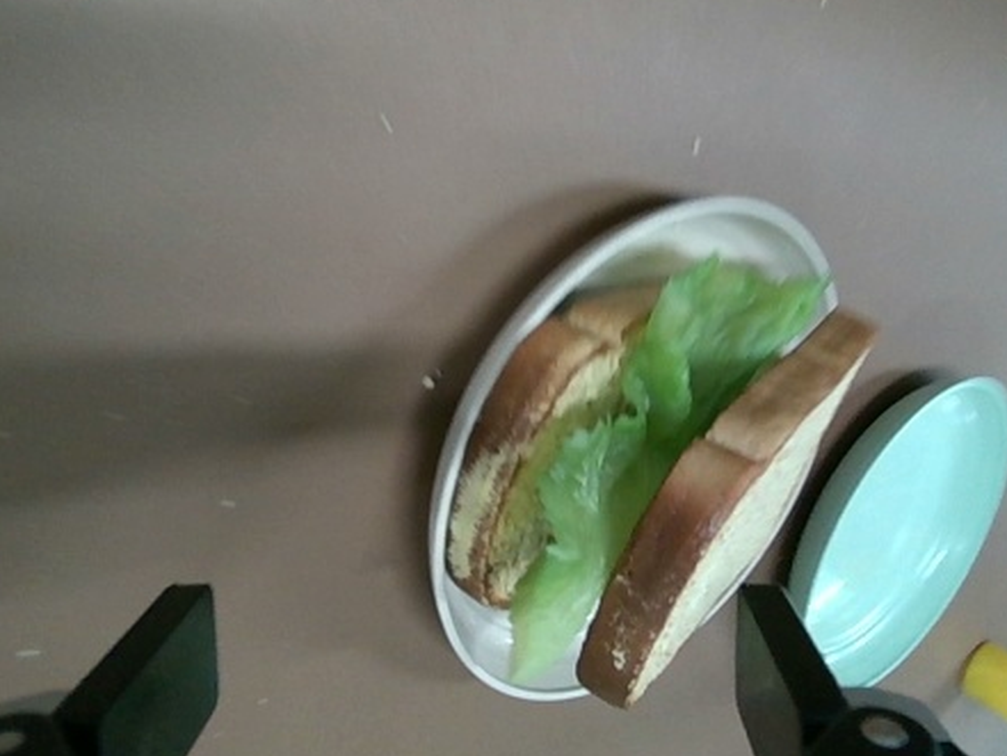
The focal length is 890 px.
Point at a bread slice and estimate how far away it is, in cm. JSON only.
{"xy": [722, 503], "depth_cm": 23.8}
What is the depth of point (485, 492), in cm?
26.2
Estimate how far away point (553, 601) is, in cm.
25.9
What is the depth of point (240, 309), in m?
0.24
